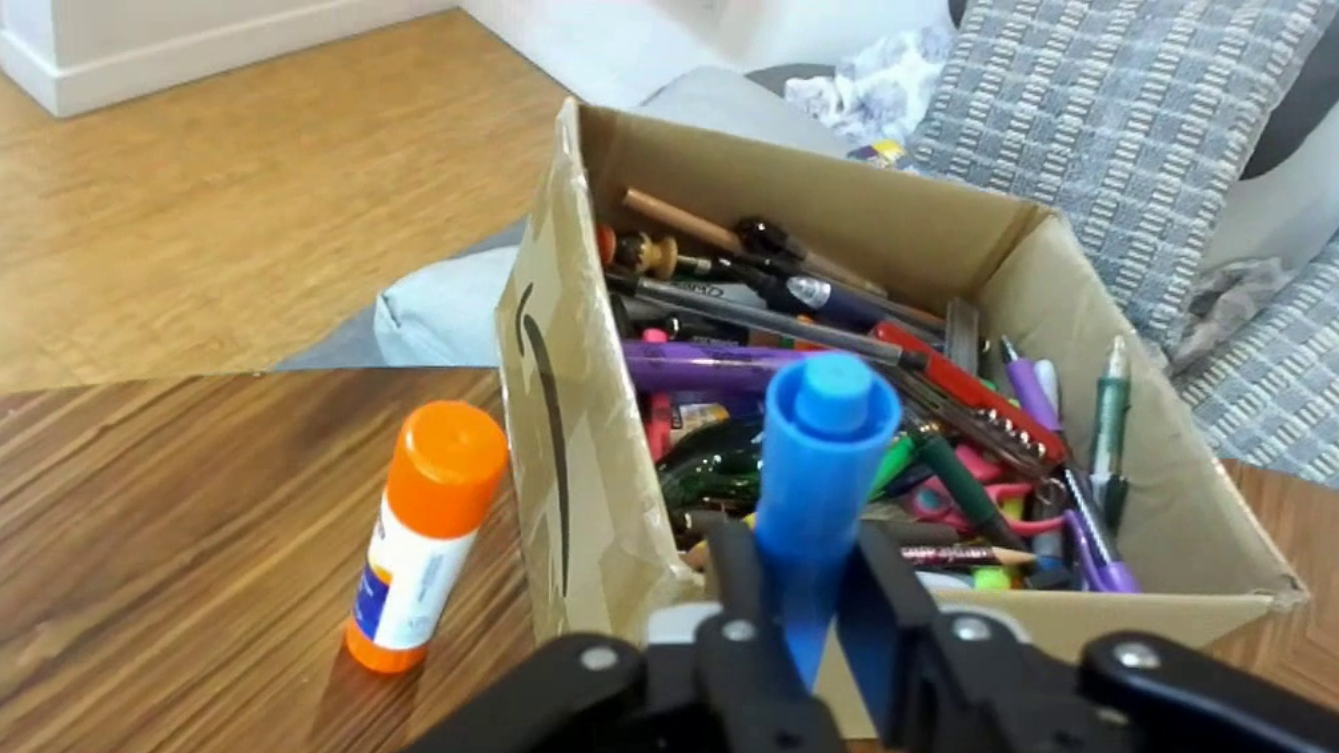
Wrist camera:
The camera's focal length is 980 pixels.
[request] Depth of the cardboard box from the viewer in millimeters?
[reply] 280 mm
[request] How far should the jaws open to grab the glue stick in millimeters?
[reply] 25 mm
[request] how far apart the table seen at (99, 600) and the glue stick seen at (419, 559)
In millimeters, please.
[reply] 108 mm
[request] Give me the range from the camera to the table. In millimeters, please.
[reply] 292 mm
